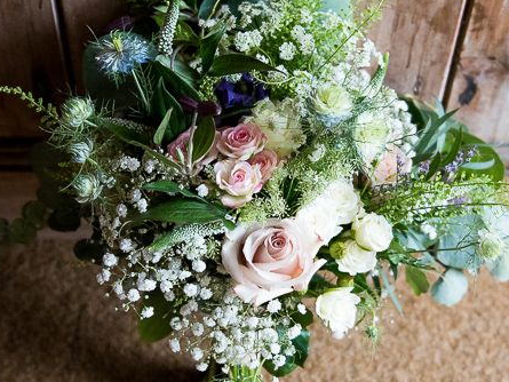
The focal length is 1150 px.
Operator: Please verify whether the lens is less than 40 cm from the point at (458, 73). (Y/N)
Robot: N.
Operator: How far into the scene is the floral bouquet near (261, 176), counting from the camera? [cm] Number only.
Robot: 77.1
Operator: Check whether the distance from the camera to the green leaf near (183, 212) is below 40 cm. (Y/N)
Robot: N.
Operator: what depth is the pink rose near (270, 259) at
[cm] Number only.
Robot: 75.8
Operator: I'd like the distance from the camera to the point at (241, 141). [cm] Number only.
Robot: 77.5
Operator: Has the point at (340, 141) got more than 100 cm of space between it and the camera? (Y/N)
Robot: N.
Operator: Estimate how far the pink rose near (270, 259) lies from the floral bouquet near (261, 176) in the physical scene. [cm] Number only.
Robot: 5.6
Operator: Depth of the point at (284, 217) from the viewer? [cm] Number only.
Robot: 78.6
